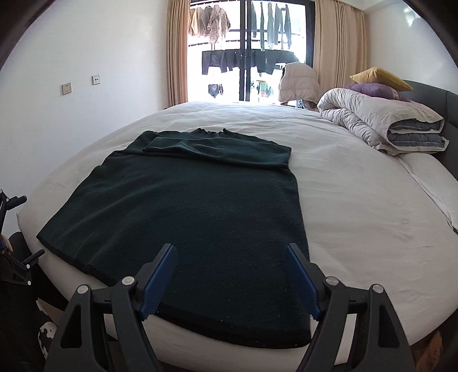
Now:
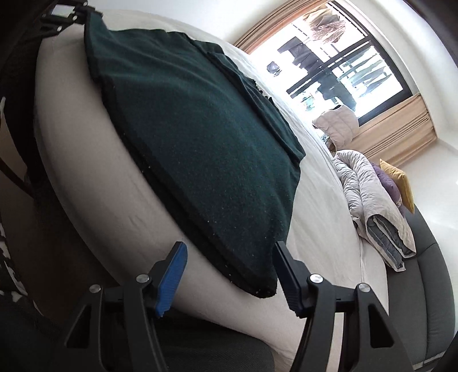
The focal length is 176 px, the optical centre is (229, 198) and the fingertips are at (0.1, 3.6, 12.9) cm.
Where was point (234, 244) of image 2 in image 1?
[256, 319]
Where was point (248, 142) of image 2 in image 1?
[223, 209]
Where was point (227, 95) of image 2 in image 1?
[180, 179]
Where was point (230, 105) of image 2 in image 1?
[188, 187]
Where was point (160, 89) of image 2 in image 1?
[124, 238]
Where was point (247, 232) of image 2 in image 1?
[264, 300]
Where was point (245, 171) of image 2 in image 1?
[233, 247]
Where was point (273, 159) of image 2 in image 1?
[258, 197]
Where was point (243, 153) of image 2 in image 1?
[223, 228]
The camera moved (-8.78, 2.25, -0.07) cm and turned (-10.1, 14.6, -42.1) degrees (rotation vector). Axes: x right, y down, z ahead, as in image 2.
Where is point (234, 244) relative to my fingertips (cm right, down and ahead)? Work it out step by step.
Match in image 1: (256, 319)
Lens distortion: too large to triangulate
Estimated depth ~ 13.2 cm
Right of the camera = (x - centre x) * depth / focal length = (234 - 229) * 13.2 / 176 = 0.4 cm
Down from the camera = (y - centre y) * depth / focal length = (244 - 198) * 13.2 / 176 = 3.4 cm
From the fingertips = (right, down, depth) - fingertips = (0.4, 3.4, 13.2) - (0.1, 3.6, 12.9) = (0.3, -0.2, 0.3) cm
Is that point where the fingertips would close? yes
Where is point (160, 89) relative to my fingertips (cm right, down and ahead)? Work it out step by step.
Match in image 1: (124, 238)
Lens distortion: too large to triangulate
Estimated depth ~ 14.7 cm
Right of the camera ~ -7.1 cm
Down from the camera ~ -11.4 cm
From the fingertips = (right, down, depth) - fingertips = (-7.1, -11.4, 14.7) - (0.1, 3.6, 12.9) = (-7.2, -15.0, 1.8) cm
Is that point where the fingertips would close? no
